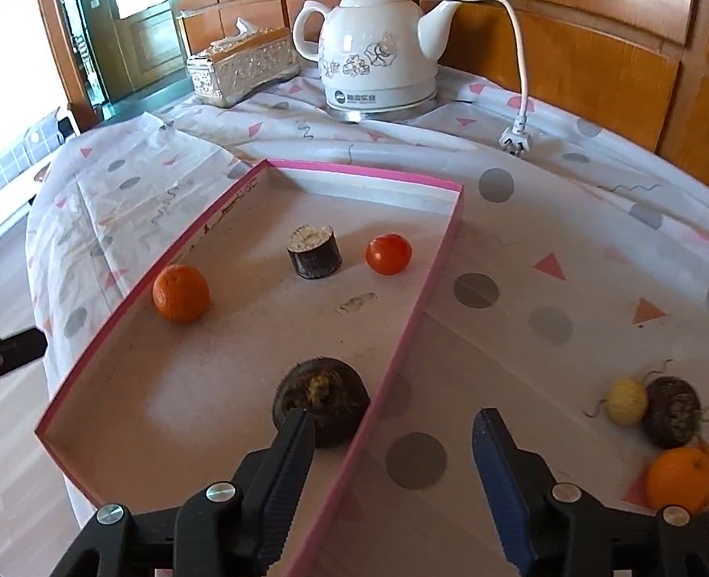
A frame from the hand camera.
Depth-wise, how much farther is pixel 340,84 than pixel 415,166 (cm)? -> 9.3
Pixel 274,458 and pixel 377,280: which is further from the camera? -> pixel 377,280
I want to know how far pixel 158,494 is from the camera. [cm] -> 17.5
